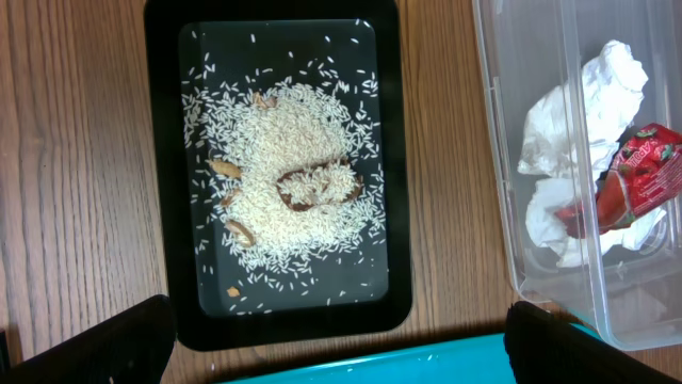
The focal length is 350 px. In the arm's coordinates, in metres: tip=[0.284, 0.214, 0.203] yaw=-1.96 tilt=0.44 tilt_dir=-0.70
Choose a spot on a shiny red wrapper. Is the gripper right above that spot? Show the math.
Shiny red wrapper: pixel (643, 185)
Where the gripper would land: (306, 224)
Gap right in the picture ≈ 0.293 m
Gap up in the picture ≈ 0.038 m
Picture right, in the arm's axes = (cos(yaw), sin(yaw)) = (cos(-1.96), sin(-1.96)) = (-0.379, -0.925)
Picture up, in the arm's axes = (-sin(yaw), cos(yaw)) = (0.925, -0.379)
Move = gap right · picture right + gap up · picture up = 0.293 · (-0.379, -0.925) + 0.038 · (0.925, -0.379) = (-0.076, -0.285) m
New position = tip + move = (0.284, 0.214) + (-0.076, -0.285) = (0.208, -0.071) m
Length of the move = √((-0.076)² + (-0.285)²) = 0.295 m
Lined up (within 0.02 m)? 0.295 ≥ 0.02, so no
